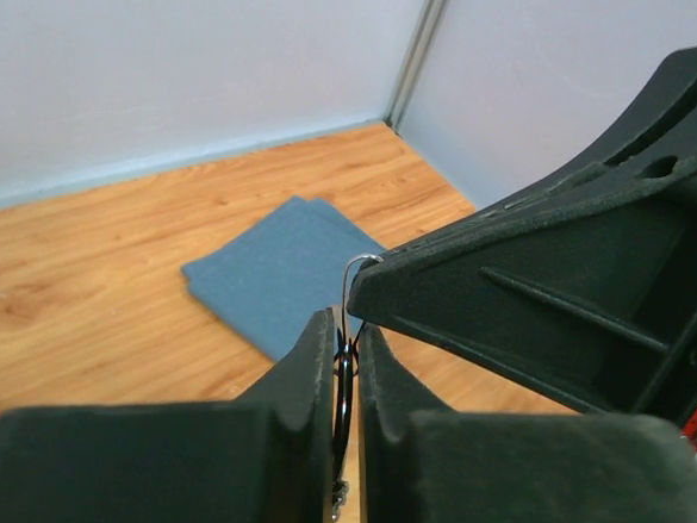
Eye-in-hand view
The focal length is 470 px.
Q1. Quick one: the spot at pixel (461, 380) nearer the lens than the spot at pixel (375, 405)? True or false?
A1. false

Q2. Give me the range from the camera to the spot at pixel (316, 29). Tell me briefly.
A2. About 71.2 centimetres.

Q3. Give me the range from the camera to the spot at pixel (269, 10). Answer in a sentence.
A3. That's 64.3 centimetres.

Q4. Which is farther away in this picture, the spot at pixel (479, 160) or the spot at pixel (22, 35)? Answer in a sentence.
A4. My answer is the spot at pixel (479, 160).

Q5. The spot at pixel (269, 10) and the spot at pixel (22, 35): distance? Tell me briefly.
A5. 30.1 centimetres or so.

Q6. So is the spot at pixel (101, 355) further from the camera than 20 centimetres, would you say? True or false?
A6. true

